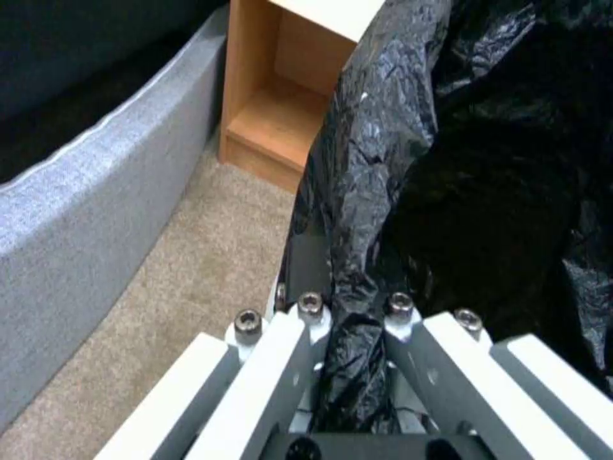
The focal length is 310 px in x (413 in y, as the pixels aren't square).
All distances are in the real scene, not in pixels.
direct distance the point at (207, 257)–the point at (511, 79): 47 cm
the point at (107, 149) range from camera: 36 cm
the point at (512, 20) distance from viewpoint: 15 cm
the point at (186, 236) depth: 55 cm
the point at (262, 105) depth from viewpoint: 75 cm
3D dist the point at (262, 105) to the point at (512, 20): 66 cm
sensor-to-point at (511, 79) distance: 17 cm
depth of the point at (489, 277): 23 cm
